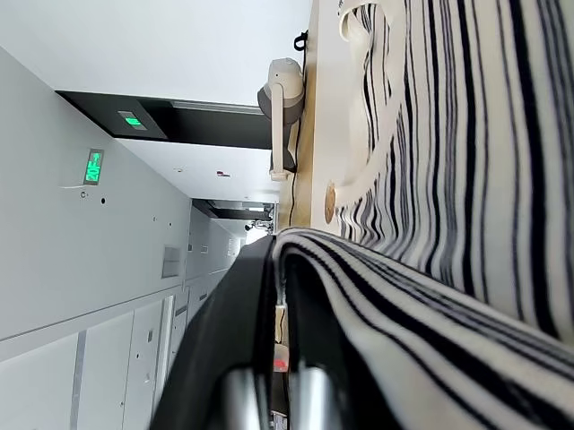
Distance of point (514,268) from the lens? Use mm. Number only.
79

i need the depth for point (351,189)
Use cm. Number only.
18.6

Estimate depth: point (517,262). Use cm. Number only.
7.9

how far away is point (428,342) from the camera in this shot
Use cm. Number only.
6.2

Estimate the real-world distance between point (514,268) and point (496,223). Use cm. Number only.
1.5

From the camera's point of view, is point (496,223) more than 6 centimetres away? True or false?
True

